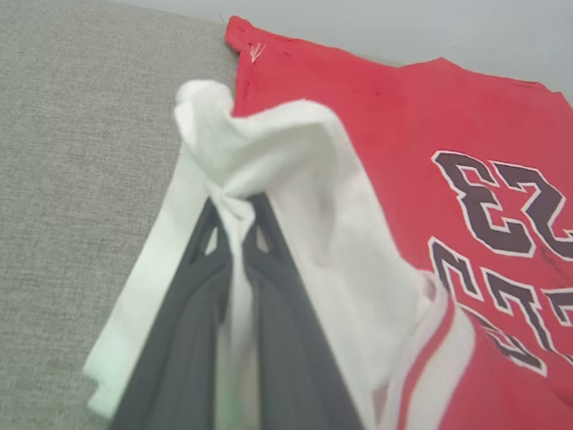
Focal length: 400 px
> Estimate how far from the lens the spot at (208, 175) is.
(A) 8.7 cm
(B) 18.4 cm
A
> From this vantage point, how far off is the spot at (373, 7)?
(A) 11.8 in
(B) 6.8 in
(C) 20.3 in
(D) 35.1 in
C
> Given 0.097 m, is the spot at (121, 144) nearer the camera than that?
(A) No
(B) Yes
A
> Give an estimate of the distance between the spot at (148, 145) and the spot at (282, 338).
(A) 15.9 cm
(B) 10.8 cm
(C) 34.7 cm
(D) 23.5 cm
A
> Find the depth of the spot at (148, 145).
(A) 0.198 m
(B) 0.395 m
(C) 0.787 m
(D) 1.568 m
A
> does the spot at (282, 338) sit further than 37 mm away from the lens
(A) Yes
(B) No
A
